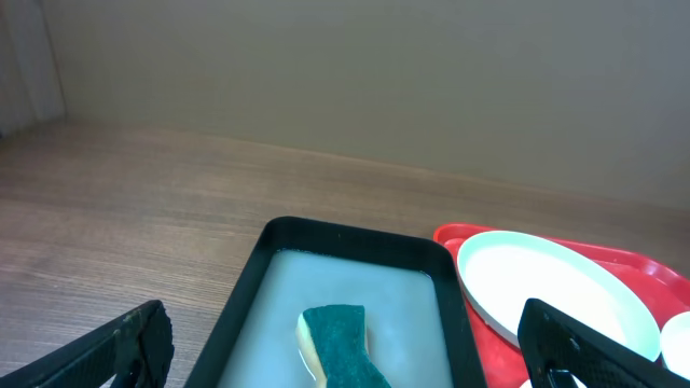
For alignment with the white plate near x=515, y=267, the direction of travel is right.
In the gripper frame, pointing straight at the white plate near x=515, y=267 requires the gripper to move down.
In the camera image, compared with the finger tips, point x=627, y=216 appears higher.
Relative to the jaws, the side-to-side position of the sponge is 0.010 m left.
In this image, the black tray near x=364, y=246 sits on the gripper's right.
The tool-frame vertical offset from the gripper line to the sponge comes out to 0.133 m down.
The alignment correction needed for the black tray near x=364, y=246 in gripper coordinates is 0.020 m right and 0.137 m down.
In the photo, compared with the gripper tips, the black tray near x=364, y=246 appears higher.
